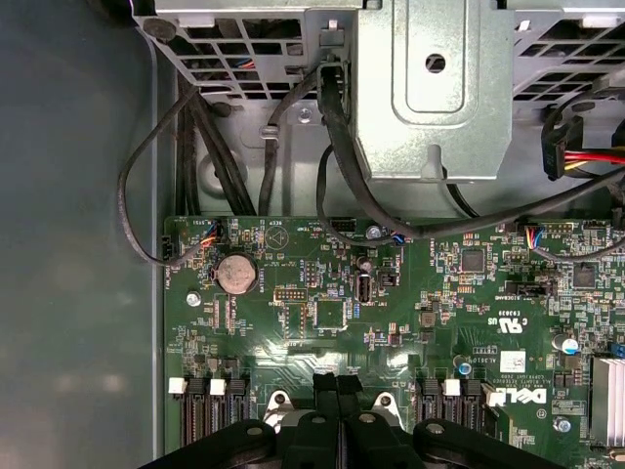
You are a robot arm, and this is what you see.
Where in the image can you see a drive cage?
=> x=430, y=89
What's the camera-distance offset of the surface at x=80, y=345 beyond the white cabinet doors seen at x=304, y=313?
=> I can't see the white cabinet doors here.
